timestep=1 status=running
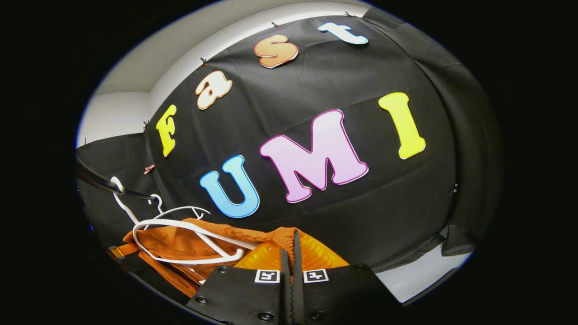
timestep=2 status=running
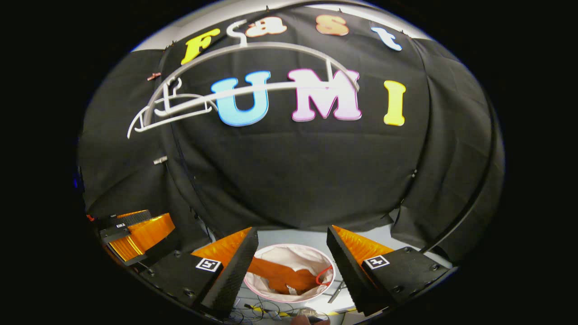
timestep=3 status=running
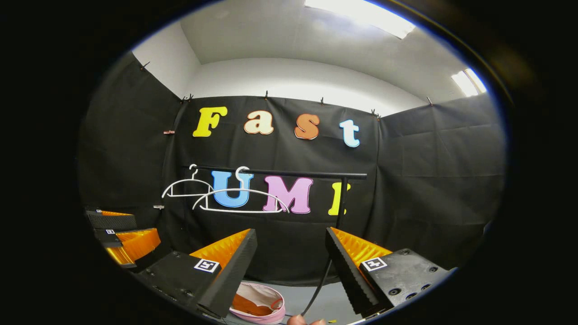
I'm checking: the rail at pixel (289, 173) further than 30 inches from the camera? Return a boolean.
false

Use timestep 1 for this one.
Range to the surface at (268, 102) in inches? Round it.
about 21 inches

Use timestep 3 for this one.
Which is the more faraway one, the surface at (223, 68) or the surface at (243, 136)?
the surface at (223, 68)

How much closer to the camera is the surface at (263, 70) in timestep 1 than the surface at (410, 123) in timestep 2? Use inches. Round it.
4 inches

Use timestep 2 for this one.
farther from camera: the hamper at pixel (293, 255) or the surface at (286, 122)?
the surface at (286, 122)

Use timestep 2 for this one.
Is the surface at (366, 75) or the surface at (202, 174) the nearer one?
the surface at (366, 75)

